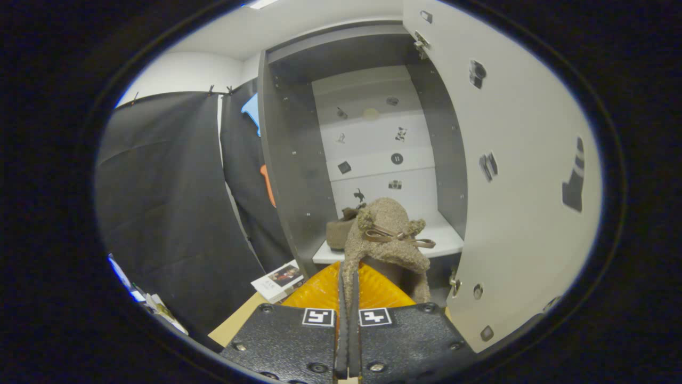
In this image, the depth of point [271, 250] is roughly 35.7 inches.
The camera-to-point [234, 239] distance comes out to 33.9 inches.
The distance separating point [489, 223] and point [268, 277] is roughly 28.4 inches.
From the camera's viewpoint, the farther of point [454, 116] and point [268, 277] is point [268, 277].
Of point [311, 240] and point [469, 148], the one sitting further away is point [311, 240].
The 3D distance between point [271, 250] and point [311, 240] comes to 26.3 inches.
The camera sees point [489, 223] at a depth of 6.8 inches.
